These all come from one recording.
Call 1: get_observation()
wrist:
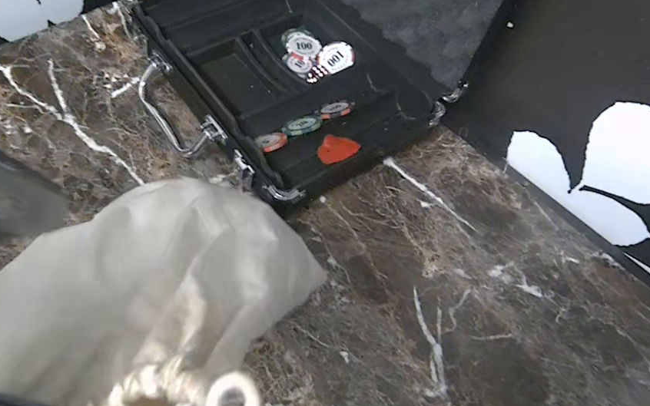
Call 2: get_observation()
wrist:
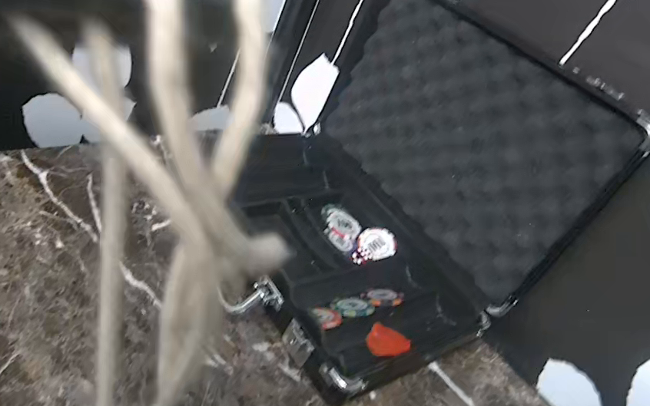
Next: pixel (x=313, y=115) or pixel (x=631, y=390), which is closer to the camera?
pixel (x=631, y=390)
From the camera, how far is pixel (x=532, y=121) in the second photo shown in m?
0.514 m
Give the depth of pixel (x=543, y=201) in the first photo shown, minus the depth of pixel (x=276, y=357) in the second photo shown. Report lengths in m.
0.110 m
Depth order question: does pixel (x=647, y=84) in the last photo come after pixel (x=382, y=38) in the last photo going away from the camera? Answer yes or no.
no
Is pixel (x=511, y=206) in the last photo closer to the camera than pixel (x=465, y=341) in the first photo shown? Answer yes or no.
no
